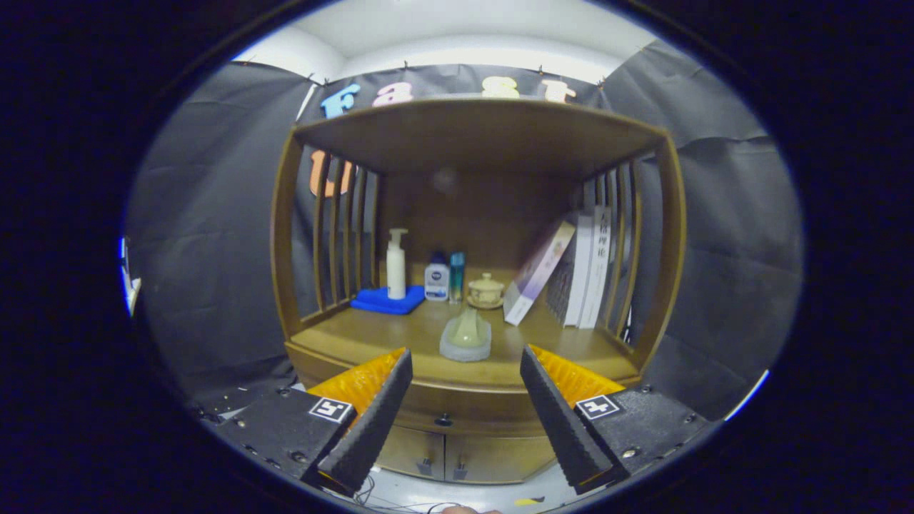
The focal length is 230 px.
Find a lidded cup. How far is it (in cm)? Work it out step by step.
Position in the image: (486, 290)
Edges: (469, 288), (503, 293)
Span in the image = √((503 − 469)² + (293 − 288)²) = 34 px
Actual span ≈ 7.9 cm
Depth = focal length × actual span ÷ span in the image = 230 × 7.9 ÷ 34 = 53.4 cm
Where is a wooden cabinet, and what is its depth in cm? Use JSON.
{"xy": [470, 215], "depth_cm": 55.6}
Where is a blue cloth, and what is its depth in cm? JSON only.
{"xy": [385, 300], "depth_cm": 46.3}
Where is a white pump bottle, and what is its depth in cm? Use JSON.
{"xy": [396, 263], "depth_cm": 52.4}
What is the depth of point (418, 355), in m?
0.30
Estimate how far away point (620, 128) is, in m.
0.21
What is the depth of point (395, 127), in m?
0.28
